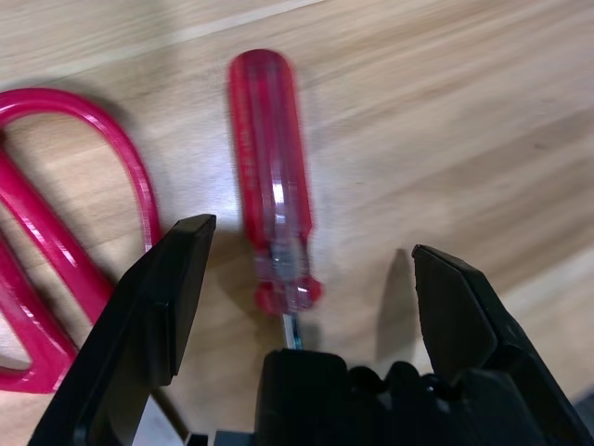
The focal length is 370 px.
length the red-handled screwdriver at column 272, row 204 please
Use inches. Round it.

Roughly 3 in at its longest.

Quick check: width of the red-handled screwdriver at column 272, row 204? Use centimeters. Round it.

I'd say 2 cm.

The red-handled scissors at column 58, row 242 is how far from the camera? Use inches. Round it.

Roughly 5 in.

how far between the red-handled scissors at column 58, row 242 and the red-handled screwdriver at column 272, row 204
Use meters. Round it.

Around 0.07 m, point to point.

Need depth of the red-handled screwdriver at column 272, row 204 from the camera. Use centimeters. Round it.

Roughly 12 cm from the viewpoint.

